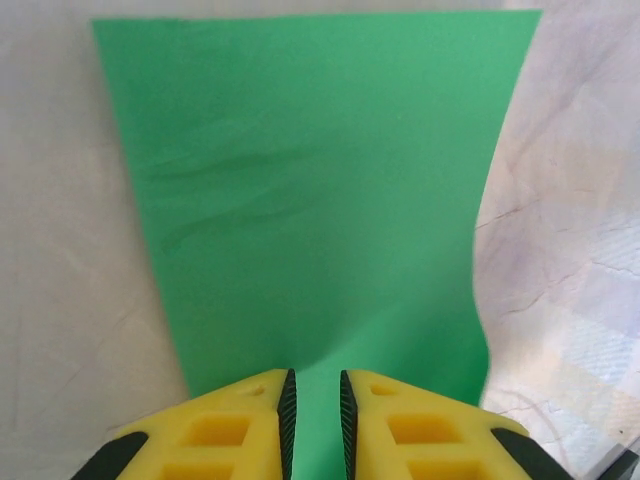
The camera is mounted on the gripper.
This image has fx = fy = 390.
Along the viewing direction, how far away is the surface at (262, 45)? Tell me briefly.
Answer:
About 0.07 m from the camera.
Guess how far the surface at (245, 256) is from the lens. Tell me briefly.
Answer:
Maybe 0.08 m.
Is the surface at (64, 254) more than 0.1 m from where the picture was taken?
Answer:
No.
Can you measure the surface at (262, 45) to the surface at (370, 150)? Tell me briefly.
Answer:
Somewhere around 0.03 m.
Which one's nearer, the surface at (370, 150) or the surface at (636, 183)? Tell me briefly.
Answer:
The surface at (370, 150) is nearer the lens.
